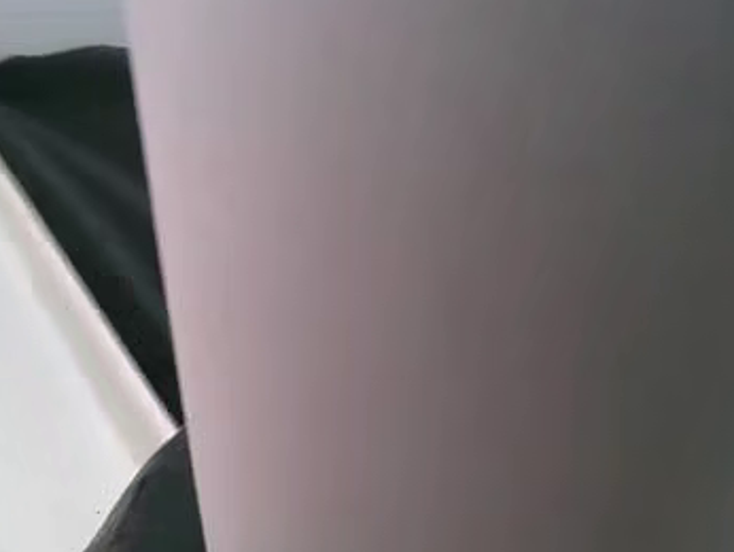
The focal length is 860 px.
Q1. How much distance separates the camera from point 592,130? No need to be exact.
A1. The camera is 4 cm from point 592,130.

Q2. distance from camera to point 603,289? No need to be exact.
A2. Around 5 cm.

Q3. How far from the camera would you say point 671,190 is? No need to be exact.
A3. About 4 cm.

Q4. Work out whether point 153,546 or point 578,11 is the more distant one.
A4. It would be point 153,546.

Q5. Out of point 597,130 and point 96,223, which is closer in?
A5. Going with point 597,130.

